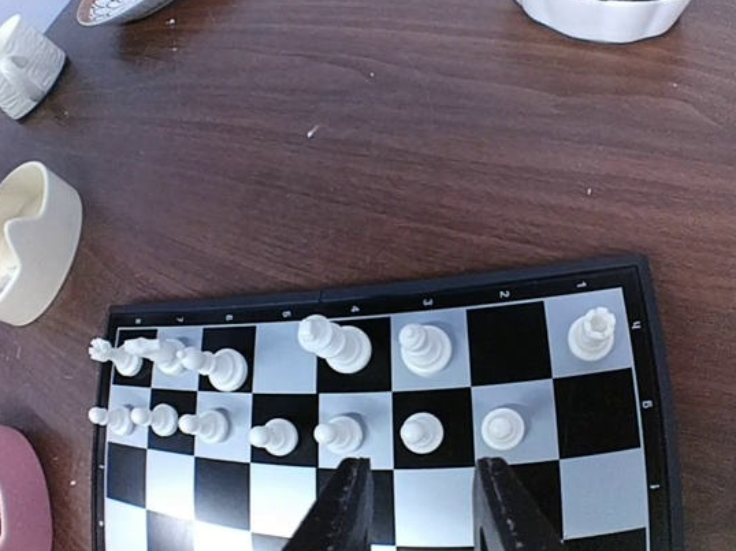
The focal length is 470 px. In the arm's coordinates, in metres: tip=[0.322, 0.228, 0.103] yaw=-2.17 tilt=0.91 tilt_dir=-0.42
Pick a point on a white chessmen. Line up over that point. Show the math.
White chessmen: at (342, 345)
Where the gripper would land: (468, 468)
Error right in the image ≈ -0.040 m
Error up in the image ≈ 0.046 m
Image right, in the arm's axes = (cos(yaw), sin(yaw)) = (cos(-2.17), sin(-2.17)) = (-0.564, -0.826)
Image up, in the arm's axes = (-sin(yaw), cos(yaw)) = (0.826, -0.564)
Move = error right * image right + error up * image up = -0.040 * (-0.564, -0.826) + 0.046 * (0.826, -0.564) = (0.061, 0.007) m
New position = tip + move = (0.322, 0.228) + (0.061, 0.007) = (0.383, 0.235) m
Distance to move = sqrt(0.061^2 + 0.007^2) = 0.061 m
Already lined up (within 0.02 m)? 0.061 >= 0.02, so no
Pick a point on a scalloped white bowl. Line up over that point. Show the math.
Scalloped white bowl: at (579, 14)
Where the gripper would land: (468, 468)
Error right in the image ≈ 0.081 m
Error up in the image ≈ 0.216 m
Image right, in the arm's axes = (cos(yaw), sin(yaw)) = (cos(-2.17), sin(-2.17)) = (-0.564, -0.826)
Image up, in the arm's axes = (-sin(yaw), cos(yaw)) = (0.826, -0.564)
Move = error right * image right + error up * image up = 0.081 * (-0.564, -0.826) + 0.216 * (0.826, -0.564) = (0.133, -0.189) m
New position = tip + move = (0.322, 0.228) + (0.133, -0.189) = (0.455, 0.039) m
Distance to move = sqrt(0.133^2 + (-0.189)^2) = 0.231 m
Already lined up (within 0.02 m)? 0.231 >= 0.02, so no
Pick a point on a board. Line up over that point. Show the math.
Board: at (181, 499)
Where the gripper would land: (468, 468)
Error right in the image ≈ -0.132 m
Error up in the image ≈ -0.023 m
Image right, in the arm's axes = (cos(yaw), sin(yaw)) = (cos(-2.17), sin(-2.17)) = (-0.564, -0.826)
Image up, in the arm's axes = (-sin(yaw), cos(yaw)) = (0.826, -0.564)
Move = error right * image right + error up * image up = -0.132 * (-0.564, -0.826) + (-0.023) * (0.826, -0.564) = (0.055, 0.122) m
New position = tip + move = (0.322, 0.228) + (0.055, 0.122) = (0.377, 0.350) m
Distance to move = sqrt(0.055^2 + 0.122^2) = 0.134 m
Already lined up (within 0.02 m)? 0.134 >= 0.02, so no
